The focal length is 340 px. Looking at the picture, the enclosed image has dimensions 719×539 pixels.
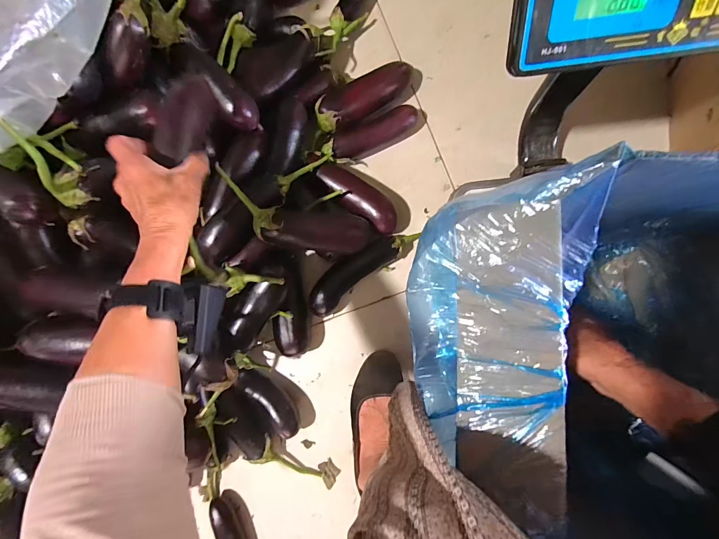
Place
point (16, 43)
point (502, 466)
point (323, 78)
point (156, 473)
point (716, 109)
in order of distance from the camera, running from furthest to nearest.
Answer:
point (323, 78) → point (716, 109) → point (16, 43) → point (502, 466) → point (156, 473)

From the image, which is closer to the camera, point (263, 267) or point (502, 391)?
point (502, 391)

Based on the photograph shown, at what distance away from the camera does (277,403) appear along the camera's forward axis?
1.874 ft

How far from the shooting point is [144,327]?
10.95 inches

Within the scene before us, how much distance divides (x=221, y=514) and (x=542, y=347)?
0.601 metres

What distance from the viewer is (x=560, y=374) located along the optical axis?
27.1 centimetres

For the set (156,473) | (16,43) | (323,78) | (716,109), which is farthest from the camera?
(323,78)

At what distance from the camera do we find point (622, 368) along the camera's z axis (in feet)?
0.989

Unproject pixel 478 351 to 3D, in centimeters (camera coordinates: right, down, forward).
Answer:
(10.3, 7.0, 29.3)

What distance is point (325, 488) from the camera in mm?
587

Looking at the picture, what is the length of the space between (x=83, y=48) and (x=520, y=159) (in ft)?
1.988

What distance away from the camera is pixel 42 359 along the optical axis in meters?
0.430

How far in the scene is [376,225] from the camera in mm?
561

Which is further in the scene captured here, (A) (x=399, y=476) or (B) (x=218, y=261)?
(B) (x=218, y=261)

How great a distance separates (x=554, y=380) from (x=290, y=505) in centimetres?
53.7

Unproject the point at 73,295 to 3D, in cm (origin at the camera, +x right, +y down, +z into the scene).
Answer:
(-42.1, 3.9, 49.9)

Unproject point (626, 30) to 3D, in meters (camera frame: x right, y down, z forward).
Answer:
(0.220, -0.197, 0.280)

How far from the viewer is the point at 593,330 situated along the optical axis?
1.140 feet

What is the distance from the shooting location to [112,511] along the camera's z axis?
0.645 feet

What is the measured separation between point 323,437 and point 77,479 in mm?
440

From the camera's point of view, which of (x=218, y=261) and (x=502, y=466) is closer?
(x=502, y=466)

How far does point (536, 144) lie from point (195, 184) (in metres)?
0.481

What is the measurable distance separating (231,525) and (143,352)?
0.486 metres
